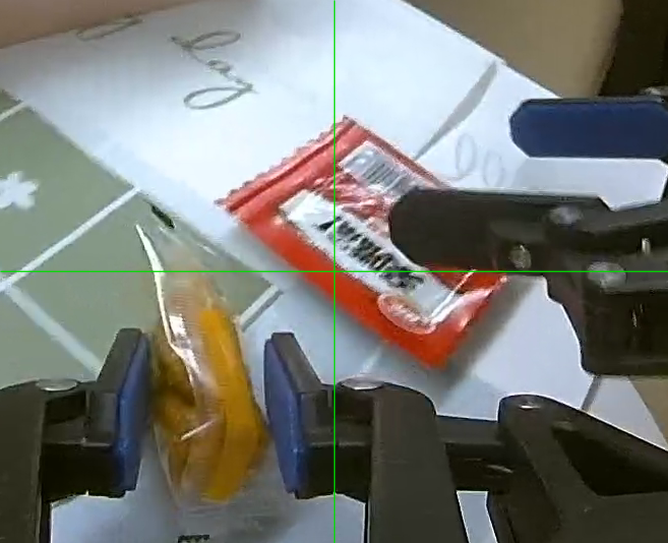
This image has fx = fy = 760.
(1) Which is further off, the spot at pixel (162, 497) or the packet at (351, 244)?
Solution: Between the spot at pixel (162, 497) and the packet at (351, 244), the greater distance from the camera belongs to the packet at (351, 244).
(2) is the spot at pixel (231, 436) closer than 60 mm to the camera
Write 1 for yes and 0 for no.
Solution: 0
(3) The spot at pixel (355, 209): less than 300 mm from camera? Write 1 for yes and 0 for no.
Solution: 1
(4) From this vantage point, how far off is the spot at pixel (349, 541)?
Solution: Seen from the camera, the spot at pixel (349, 541) lies at a depth of 155 mm.
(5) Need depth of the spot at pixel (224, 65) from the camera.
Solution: The camera's distance to the spot at pixel (224, 65) comes out to 248 mm.
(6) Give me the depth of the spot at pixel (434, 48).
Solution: In this image, the depth of the spot at pixel (434, 48) is roughly 281 mm.
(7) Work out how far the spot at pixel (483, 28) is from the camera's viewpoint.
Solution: The camera sees the spot at pixel (483, 28) at a depth of 579 mm.
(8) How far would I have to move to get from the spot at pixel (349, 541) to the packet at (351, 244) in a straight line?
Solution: The Euclidean distance from the spot at pixel (349, 541) to the packet at (351, 244) measures 81 mm.
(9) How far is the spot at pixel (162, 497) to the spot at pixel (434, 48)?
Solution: In the real scene, the spot at pixel (162, 497) and the spot at pixel (434, 48) are separated by 199 mm, point to point.
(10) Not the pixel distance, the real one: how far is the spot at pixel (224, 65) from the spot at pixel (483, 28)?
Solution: The 3D distance between the spot at pixel (224, 65) and the spot at pixel (483, 28) comes to 386 mm.
